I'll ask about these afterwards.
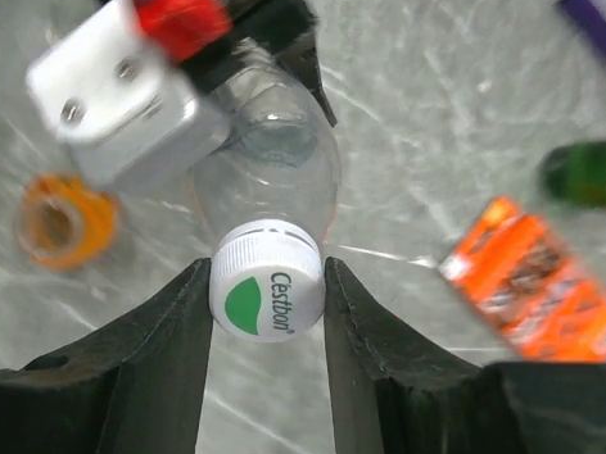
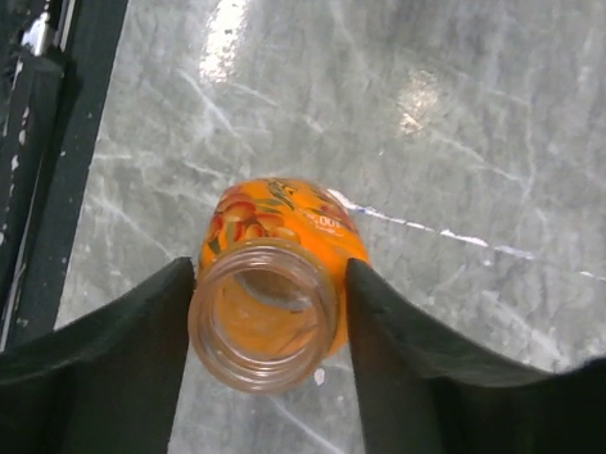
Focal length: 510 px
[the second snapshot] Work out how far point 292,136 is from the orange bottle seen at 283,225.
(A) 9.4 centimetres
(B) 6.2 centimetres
(A) 9.4 centimetres

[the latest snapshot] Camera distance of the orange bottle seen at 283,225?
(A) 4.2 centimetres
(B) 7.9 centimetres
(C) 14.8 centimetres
(C) 14.8 centimetres

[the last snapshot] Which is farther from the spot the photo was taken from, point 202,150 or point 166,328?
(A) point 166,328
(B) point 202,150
(B) point 202,150

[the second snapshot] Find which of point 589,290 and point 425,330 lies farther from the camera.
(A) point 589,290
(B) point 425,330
(A) point 589,290

